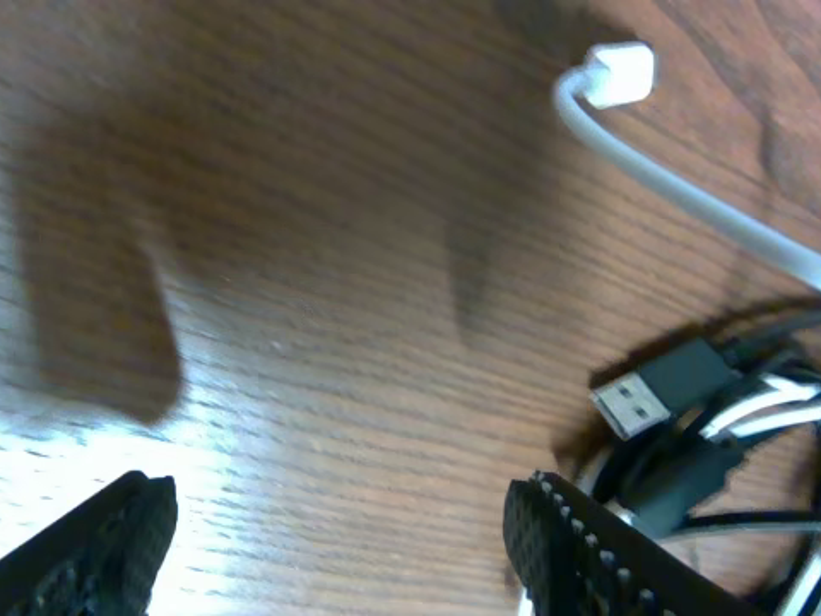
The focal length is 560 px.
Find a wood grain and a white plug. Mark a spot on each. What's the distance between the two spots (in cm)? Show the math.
Wood grain: at (221, 245), depth ≈ 10.2 cm
White plug: at (620, 62), depth ≈ 10.9 cm
Offset across the image ≈ 8.5 cm
Depth offset = 10.9 − 10.2 = 0.7 cm
Straight-line distance = √(offset across the image² + depth offset²) = √(8.5² + 0.7²) = 8.5 cm
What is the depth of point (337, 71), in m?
0.10
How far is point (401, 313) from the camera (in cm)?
11.8
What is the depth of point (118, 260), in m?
0.10
